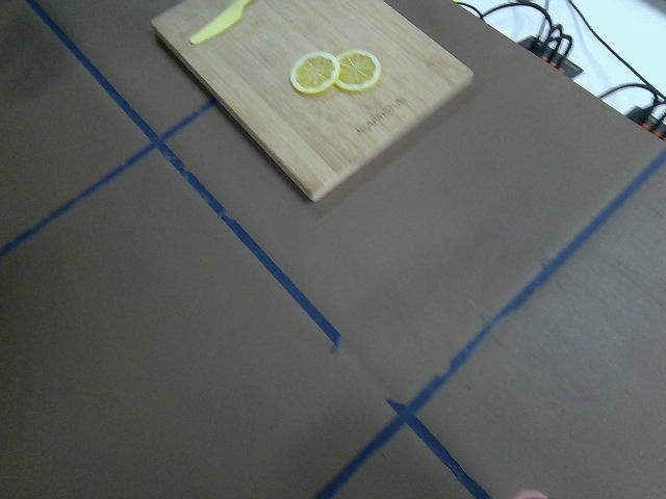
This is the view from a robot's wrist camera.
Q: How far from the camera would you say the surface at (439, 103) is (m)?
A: 0.542 m
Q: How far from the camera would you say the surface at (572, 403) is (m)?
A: 0.418 m
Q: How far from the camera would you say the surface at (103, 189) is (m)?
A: 0.534 m
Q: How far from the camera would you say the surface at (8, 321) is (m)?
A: 0.478 m
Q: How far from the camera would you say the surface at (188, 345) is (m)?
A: 0.459 m
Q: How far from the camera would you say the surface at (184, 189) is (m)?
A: 0.528 m
